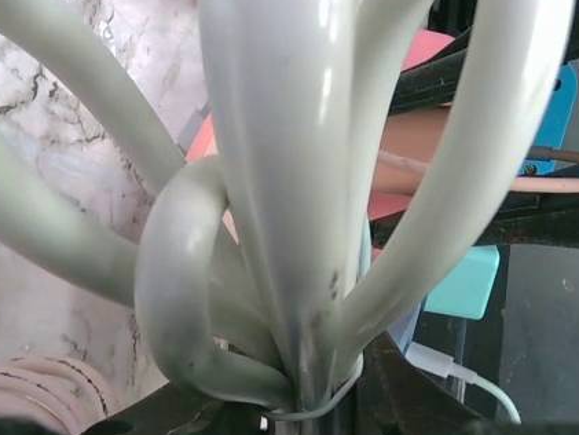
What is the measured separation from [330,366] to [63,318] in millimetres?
161

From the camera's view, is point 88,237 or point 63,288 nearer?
point 88,237

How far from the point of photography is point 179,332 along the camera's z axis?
81mm

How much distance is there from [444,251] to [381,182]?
0.266 ft

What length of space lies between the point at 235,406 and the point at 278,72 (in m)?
0.051

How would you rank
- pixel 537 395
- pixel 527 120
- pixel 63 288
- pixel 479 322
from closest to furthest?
pixel 527 120 < pixel 63 288 < pixel 479 322 < pixel 537 395

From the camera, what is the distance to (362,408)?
3.21 inches

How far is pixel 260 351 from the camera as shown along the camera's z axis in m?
0.099

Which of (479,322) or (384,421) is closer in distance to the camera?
(384,421)

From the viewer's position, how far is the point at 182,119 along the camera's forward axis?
0.267 metres

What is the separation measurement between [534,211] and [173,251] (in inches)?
3.49

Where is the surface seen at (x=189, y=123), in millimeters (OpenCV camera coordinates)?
(-48, -45, 269)

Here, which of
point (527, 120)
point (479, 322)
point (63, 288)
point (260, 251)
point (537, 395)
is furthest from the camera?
point (537, 395)

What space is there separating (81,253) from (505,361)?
1.444 feet

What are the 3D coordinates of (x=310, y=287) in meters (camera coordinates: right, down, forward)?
(0.003, 0.011, 0.084)

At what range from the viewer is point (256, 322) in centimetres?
9.8

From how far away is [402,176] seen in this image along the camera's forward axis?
152 millimetres

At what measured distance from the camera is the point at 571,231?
0.121 metres

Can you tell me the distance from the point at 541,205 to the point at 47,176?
186 mm

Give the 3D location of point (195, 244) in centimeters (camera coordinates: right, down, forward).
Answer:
(-1.4, 0.4, 8.0)

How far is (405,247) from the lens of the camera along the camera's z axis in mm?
76

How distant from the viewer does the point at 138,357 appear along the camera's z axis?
0.239 m
